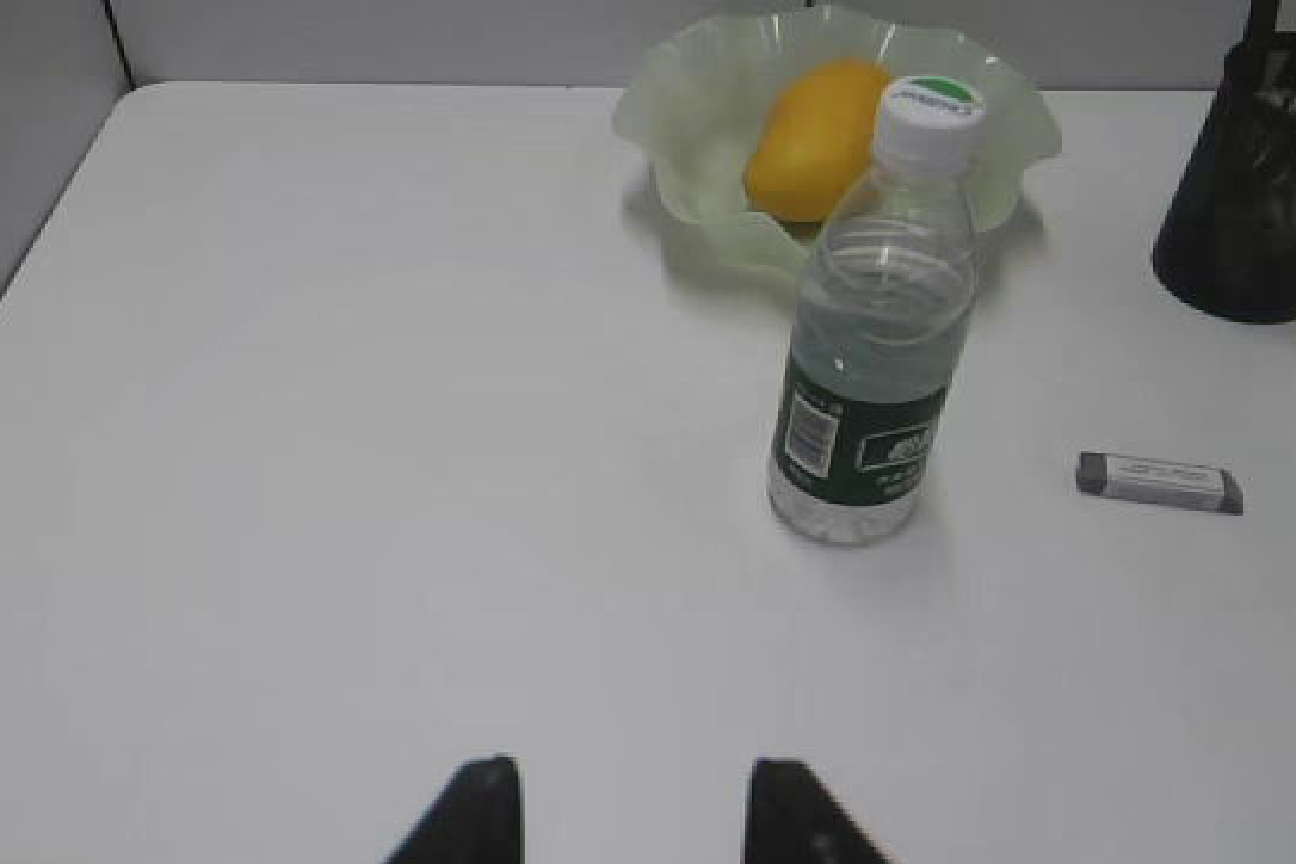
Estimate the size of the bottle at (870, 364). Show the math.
Physical size ≈ 16.9 cm
Endpoints: (830, 540), (937, 77)
Apparent size = √((937 − 830)² + (540 − 77)²) = 475 px
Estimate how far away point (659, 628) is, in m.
0.429
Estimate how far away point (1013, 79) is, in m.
0.588
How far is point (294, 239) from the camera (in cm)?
58.7
